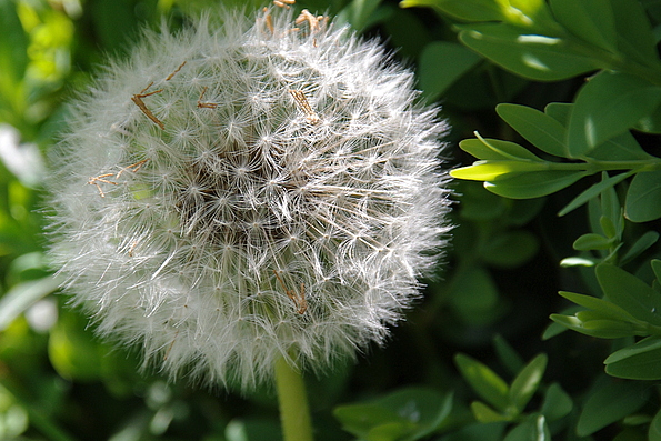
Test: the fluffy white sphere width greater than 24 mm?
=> yes
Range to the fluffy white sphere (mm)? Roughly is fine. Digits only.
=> 123
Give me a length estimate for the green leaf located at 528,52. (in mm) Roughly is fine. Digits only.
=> 15
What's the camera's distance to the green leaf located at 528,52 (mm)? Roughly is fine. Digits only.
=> 104
